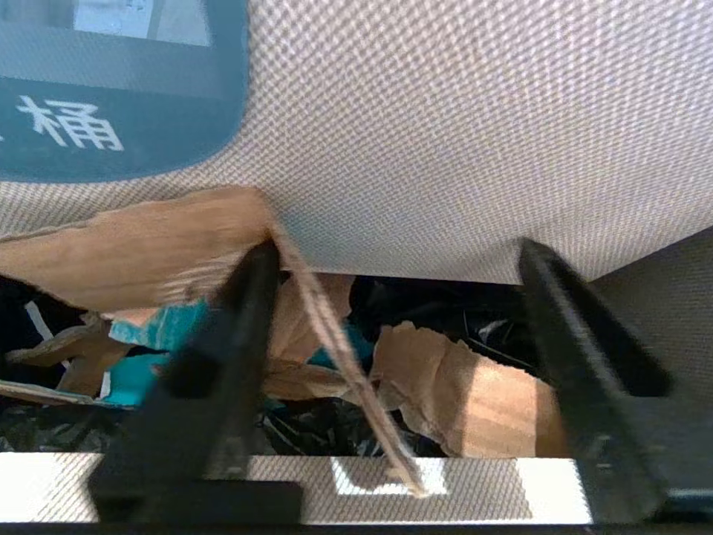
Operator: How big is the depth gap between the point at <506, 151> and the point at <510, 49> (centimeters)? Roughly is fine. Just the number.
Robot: 3
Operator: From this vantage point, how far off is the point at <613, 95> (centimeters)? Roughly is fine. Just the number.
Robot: 11
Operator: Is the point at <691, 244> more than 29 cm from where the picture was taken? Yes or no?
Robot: No
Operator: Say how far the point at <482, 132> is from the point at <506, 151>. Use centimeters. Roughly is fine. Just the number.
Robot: 1
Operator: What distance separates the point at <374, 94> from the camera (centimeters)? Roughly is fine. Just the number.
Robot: 10
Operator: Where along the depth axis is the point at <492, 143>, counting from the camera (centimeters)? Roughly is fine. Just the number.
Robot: 12
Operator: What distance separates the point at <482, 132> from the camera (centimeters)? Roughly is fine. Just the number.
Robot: 11
